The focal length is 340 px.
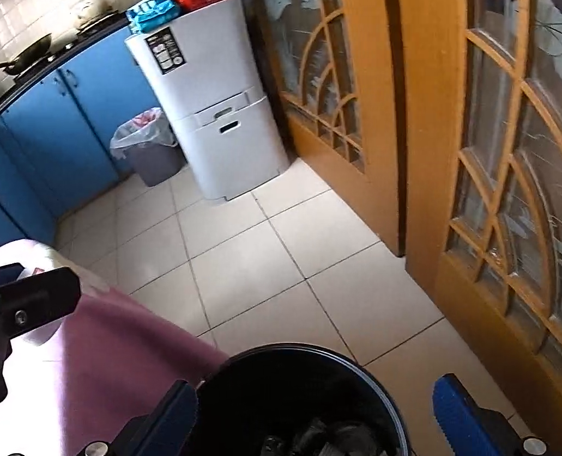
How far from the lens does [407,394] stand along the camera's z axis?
2.013 feet

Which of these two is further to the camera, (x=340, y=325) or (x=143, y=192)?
(x=143, y=192)

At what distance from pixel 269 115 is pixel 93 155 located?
0.964 metres

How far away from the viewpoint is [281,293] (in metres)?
0.894

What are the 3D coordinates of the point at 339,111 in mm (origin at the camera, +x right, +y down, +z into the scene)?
(138, -293, 790)

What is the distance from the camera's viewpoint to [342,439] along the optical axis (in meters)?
0.374

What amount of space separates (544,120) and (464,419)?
364mm

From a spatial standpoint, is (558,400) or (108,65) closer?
(558,400)

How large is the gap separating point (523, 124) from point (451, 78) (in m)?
0.121

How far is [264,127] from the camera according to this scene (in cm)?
113.8

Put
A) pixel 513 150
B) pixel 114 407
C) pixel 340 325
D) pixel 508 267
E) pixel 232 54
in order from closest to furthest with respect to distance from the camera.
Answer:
pixel 114 407
pixel 513 150
pixel 508 267
pixel 340 325
pixel 232 54

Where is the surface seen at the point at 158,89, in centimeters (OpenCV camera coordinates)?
(-38.3, -44.3, 93.5)

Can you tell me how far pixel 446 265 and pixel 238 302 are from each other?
558mm

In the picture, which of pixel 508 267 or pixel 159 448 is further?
pixel 508 267

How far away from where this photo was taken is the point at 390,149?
64.6 cm

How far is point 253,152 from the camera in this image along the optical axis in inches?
46.16

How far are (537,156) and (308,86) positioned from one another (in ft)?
2.345

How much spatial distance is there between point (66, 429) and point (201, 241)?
3.278 ft

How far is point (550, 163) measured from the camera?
0.298 metres

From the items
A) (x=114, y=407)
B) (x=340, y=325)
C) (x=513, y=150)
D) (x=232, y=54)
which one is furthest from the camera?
(x=232, y=54)

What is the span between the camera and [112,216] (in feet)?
4.772

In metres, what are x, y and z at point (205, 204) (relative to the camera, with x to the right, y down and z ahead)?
(-0.290, -0.095, 1.274)

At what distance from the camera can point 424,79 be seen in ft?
1.447
